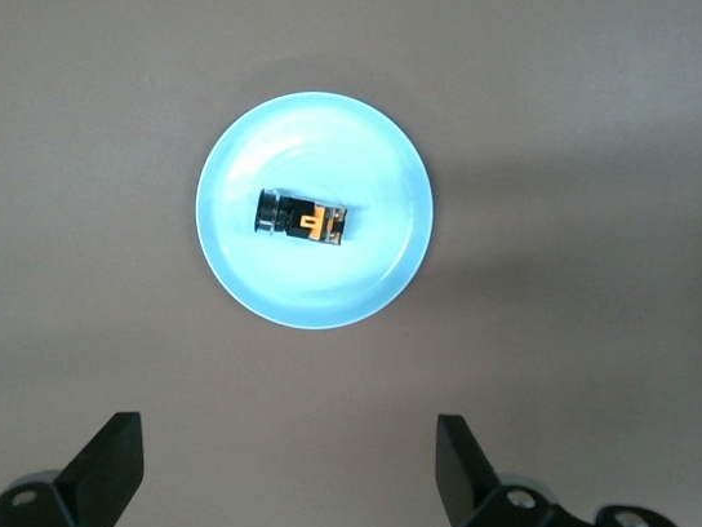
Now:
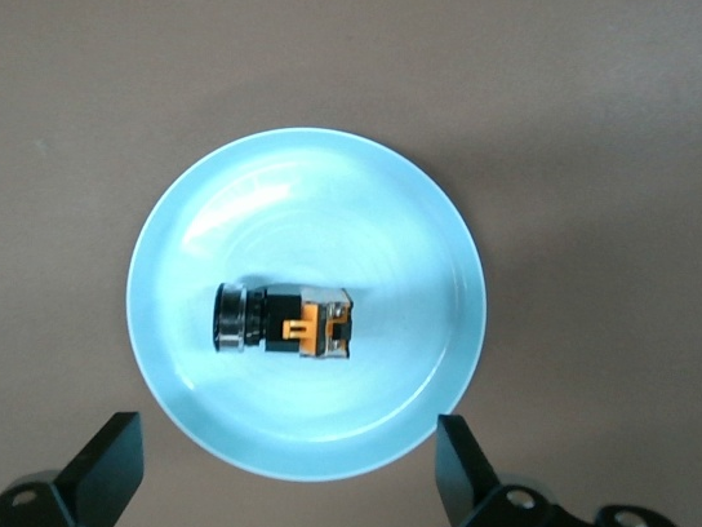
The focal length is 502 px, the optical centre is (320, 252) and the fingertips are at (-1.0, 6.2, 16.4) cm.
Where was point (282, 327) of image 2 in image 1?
[300, 219]
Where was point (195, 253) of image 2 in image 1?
[244, 169]
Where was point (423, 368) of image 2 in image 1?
[386, 265]
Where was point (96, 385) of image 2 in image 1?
[165, 254]
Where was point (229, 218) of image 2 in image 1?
[270, 148]
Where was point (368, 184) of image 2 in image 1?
[367, 137]
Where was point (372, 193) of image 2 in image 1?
[368, 143]
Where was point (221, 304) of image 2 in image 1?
[263, 200]
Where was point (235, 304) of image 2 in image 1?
[272, 201]
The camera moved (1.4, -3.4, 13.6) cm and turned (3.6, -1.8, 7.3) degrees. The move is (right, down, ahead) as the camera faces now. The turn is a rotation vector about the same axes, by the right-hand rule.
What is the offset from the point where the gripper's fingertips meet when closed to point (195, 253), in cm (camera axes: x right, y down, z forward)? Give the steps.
In image 1: (244, 169)
Lens distortion: small
With the camera's turn undone = (244, 169) rotated by (-3.6, 1.8, -7.3) degrees = (253, 211)
Parallax in x = 253 - 195 = 58 px
Pixels from centre = 253 - 320 = -67 px
Depth = (focal length * move right - pixels from centre * move ahead) / parallax = (502 * 1.4 - (-67) * 13.6) / 58 = (702.8 - (-911.2)) / 58 = 1614 / 58 = 27.8 cm
Right of the camera = (x - centre x) * depth / focal length = (195 - 320) * 27.8 / 502 = -6.9 cm
Down from the camera = (y - centre y) * depth / focal length = (253 - 252) * 27.8 / 502 = 0.1 cm
From the fingertips = (right, down, depth) - fingertips = (-6.9, 0.1, 27.8) - (-1.0, 6.2, 16.4) = (-5.9, -6.1, 11.4) cm
Is that point where the fingertips would close? no
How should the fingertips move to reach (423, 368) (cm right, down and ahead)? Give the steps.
In image 1: (386, 265)
Lens distortion: small
With the camera's turn undone = (386, 265) rotated by (-3.6, 1.8, -7.3) degrees = (405, 287)
Parallax in y = 287 - 368 = -81 px
Pixels from centre = 287 - 252 = 35 px
Depth = (focal length * move down - pixels from centre * move ahead) / parallax = (502 * (-3.4) - 35 * 13.6) / (-81) = (-1706.8 - 476) / (-81) = -2182.8 / (-81) = 26.9 cm
Right of the camera = (x - centre x) * depth / focal length = (423 - 320) * 26.9 / 502 = 5.5 cm
Down from the camera = (y - centre y) * depth / focal length = (368 - 252) * 26.9 / 502 = 6.2 cm
From the fingertips = (right, down, depth) - fingertips = (5.5, 6.2, 26.9) - (-1.0, 6.2, 16.4) = (6.5, 0.0, 10.5) cm
Is that point where the fingertips would close? no
